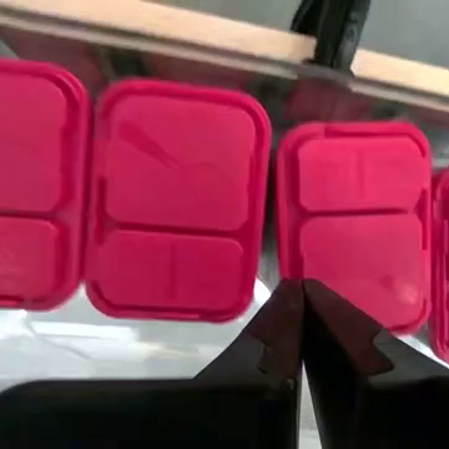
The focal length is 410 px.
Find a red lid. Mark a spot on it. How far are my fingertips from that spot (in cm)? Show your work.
Where the fingertips would meet: pixel (302, 295), depth ≈ 10.9 cm
Red lid: pixel (353, 166), depth ≈ 12.2 cm
Forward = object depth - fingertip depth = 12.2 - 10.9 = 1.3 cm
Right of the fingertips ≈ 1.7 cm
Down from the fingertips ≈ -3.7 cm
Straight-line distance = √(forward² + right² + down²) = √(1.3² + 1.7² + (-3.7)²) = 4.3 cm
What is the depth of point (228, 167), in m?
0.114
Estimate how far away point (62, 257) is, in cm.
10.9
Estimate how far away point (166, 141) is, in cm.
11.1
